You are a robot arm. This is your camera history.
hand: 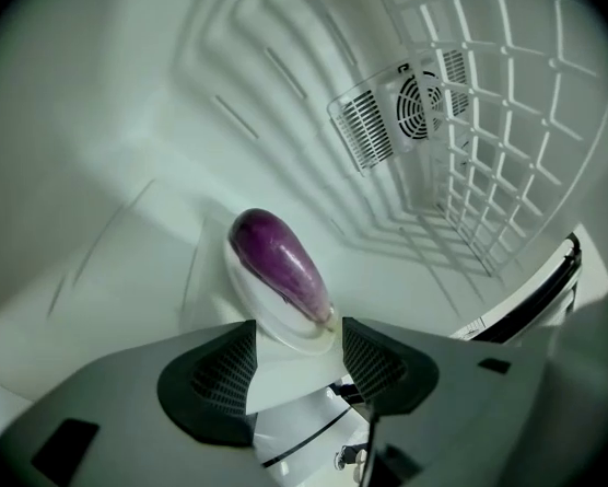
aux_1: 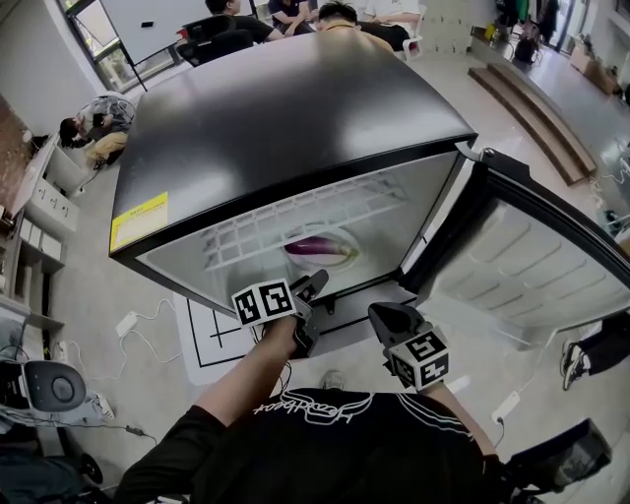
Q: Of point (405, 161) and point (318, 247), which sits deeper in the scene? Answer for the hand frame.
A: point (318, 247)
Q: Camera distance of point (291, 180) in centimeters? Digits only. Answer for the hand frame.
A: 18.7
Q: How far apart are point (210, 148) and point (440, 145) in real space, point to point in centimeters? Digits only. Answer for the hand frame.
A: 26.2
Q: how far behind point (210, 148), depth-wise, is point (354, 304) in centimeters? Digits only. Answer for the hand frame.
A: 13.4
